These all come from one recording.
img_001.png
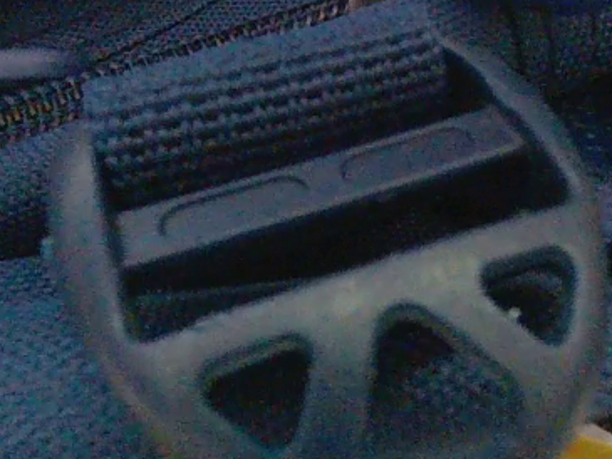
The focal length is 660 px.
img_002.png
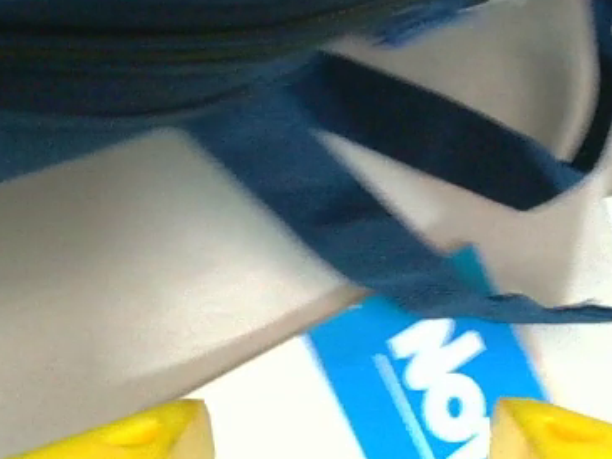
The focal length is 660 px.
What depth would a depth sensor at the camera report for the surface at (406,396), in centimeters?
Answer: It's roughly 19.0 cm from the lens.
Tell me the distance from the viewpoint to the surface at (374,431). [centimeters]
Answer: Estimated at 18.5 cm.
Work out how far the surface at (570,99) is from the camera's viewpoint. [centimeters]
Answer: 23.0 cm or so.
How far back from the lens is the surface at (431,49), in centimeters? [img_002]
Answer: About 21.5 cm from the camera.
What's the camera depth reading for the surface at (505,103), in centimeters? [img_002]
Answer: It's roughly 22.0 cm from the lens.
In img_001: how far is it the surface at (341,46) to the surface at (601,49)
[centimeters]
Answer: Around 4.2 cm, point to point.
